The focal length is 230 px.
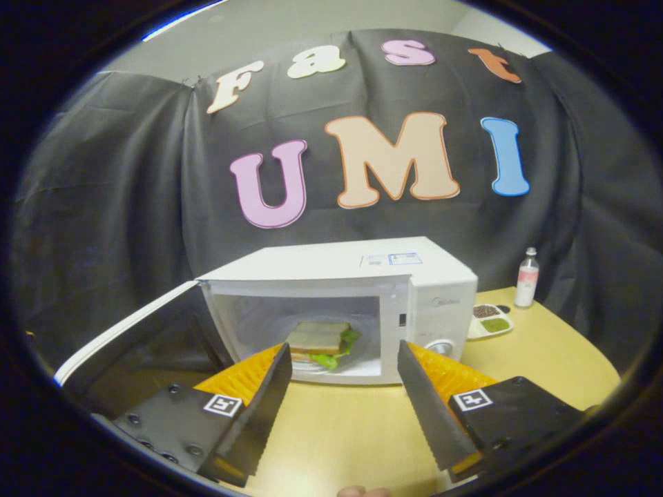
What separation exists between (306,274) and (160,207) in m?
0.755

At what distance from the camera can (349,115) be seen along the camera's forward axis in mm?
568

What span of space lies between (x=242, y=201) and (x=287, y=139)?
11.00 inches

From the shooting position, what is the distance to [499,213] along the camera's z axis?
0.529 metres

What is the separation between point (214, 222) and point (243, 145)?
33.8 cm

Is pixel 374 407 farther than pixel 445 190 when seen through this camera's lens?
No

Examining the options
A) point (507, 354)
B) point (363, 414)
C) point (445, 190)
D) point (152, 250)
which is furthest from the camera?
point (152, 250)

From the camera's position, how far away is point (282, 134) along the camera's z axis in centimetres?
62.8

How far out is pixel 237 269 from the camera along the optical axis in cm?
37.7

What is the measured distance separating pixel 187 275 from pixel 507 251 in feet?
3.916

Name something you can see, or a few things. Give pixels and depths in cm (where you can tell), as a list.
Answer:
- bottle (526, 277): 41.5 cm
- microwave (340, 304): 52.9 cm
- sandwich (321, 341): 39.4 cm
- small dish (489, 319): 42.8 cm
- door (126, 338)

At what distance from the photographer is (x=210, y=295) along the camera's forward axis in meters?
0.332

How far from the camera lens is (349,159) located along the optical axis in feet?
1.967

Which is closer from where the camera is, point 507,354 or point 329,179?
point 507,354

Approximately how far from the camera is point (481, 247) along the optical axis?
0.567 m

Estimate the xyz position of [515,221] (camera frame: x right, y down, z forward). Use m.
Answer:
(0.584, -0.101, 0.519)

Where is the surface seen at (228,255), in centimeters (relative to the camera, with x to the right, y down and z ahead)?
(-38.3, 2.9, 76.2)

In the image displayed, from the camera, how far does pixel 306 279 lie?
11.33 inches
